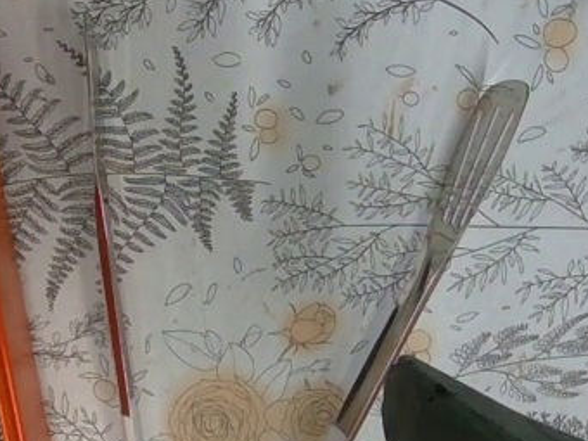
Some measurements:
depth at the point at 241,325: 30 cm
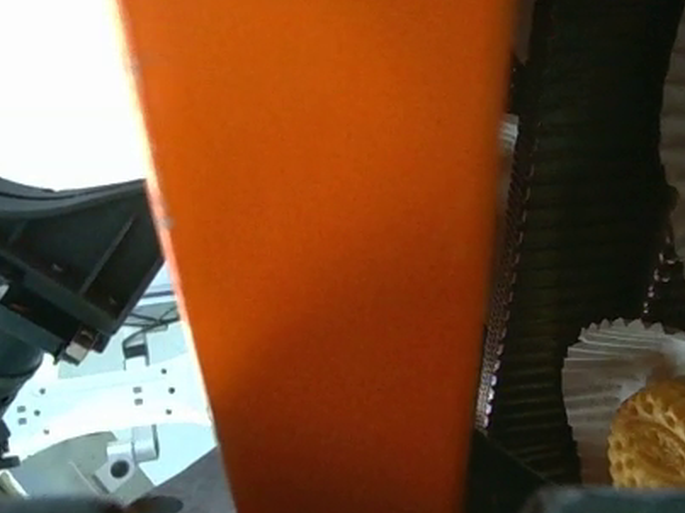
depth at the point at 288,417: 6 cm
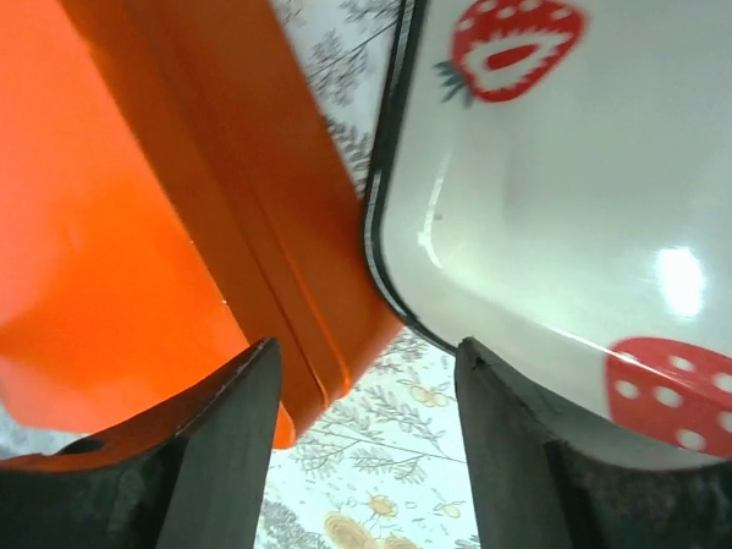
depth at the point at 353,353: 20 cm
